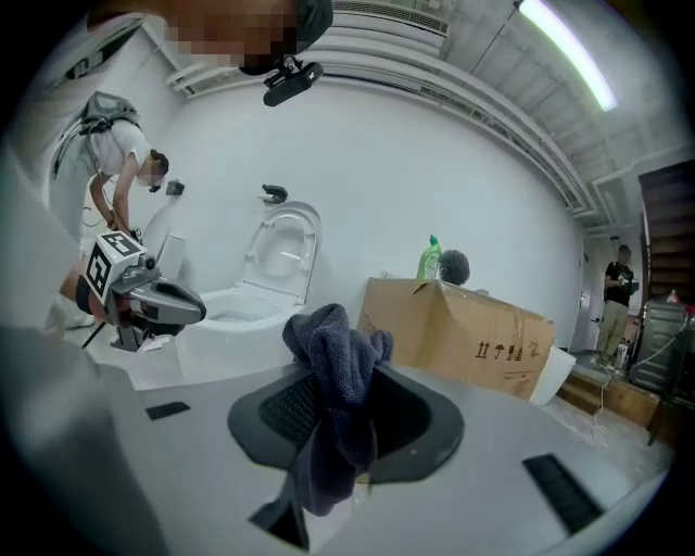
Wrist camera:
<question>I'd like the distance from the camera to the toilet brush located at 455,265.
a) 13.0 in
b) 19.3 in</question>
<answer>a)</answer>
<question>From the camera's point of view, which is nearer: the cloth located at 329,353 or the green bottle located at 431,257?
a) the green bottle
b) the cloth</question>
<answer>b)</answer>
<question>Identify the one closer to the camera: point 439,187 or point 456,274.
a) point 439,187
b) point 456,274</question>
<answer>b)</answer>
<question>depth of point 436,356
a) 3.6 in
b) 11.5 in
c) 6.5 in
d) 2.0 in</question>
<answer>b)</answer>
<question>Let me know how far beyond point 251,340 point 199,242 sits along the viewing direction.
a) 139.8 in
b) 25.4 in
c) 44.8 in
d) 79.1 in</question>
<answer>b)</answer>
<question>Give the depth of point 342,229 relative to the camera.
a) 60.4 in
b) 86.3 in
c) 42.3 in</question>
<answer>c)</answer>
